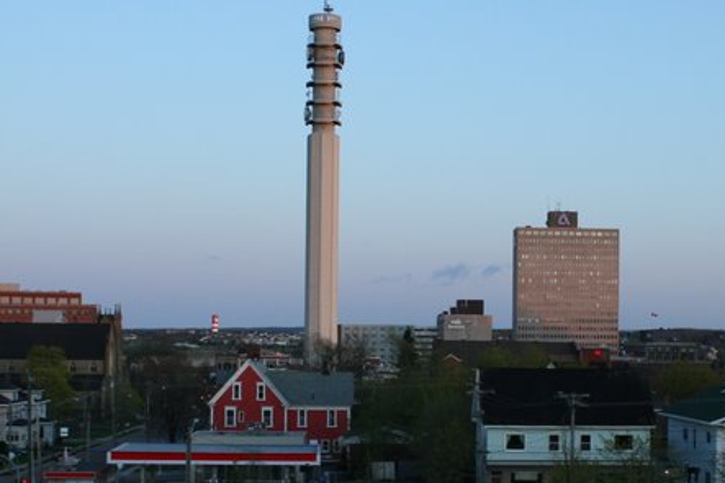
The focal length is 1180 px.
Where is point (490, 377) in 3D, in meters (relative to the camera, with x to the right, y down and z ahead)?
(5.87, 6.27, 53.78)

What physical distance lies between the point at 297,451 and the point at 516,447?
9705mm

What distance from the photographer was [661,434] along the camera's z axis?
5762cm

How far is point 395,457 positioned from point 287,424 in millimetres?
6206

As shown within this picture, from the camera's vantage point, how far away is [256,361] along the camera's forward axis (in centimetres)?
6284

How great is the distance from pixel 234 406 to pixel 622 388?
21112 millimetres

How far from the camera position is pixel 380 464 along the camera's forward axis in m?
58.8

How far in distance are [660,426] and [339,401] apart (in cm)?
1744

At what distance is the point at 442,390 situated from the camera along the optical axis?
64.2 m

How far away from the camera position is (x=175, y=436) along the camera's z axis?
70073 millimetres

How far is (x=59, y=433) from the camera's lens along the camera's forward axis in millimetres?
73515

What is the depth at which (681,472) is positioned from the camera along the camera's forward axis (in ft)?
155

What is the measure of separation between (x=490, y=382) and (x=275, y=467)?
34.4 ft

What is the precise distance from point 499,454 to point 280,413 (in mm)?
16633

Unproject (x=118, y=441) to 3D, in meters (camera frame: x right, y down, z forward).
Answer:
(-15.44, 12.73, 75.13)

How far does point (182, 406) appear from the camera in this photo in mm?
77536

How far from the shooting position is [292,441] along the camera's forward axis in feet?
180

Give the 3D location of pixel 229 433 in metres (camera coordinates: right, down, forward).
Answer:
(-6.56, 9.54, 58.46)
